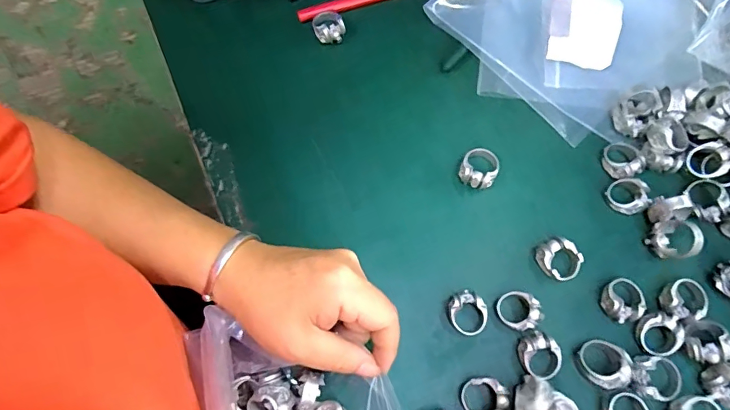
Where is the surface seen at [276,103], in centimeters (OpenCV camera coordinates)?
(-7.8, -9.1, 39.6)

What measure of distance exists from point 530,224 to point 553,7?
0.180 m

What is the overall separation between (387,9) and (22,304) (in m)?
0.332

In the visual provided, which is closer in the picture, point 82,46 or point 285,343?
point 285,343

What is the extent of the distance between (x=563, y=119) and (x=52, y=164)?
367 millimetres

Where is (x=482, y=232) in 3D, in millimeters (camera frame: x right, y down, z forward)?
(88, 21, 333)

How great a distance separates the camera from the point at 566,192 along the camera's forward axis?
1.108ft

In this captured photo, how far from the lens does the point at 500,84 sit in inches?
13.94

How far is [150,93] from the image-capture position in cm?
127.2

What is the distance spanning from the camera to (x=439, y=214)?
0.339 metres

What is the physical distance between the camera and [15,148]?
0.766ft

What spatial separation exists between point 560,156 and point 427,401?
206 millimetres

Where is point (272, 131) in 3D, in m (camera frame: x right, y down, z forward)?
(-0.080, -0.064, 0.387)

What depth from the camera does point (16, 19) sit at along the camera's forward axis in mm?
1540

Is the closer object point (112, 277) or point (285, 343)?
point (112, 277)

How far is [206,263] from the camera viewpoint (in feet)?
0.899

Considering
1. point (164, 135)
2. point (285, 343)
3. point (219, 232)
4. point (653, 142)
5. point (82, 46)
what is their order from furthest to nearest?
point (82, 46)
point (164, 135)
point (653, 142)
point (219, 232)
point (285, 343)

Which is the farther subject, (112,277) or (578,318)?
(578,318)

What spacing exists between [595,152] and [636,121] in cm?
3.6

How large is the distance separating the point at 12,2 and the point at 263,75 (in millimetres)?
1714

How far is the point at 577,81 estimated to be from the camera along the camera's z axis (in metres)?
0.356

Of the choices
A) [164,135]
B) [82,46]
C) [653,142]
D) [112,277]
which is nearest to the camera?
[112,277]

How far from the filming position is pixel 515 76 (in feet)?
1.164
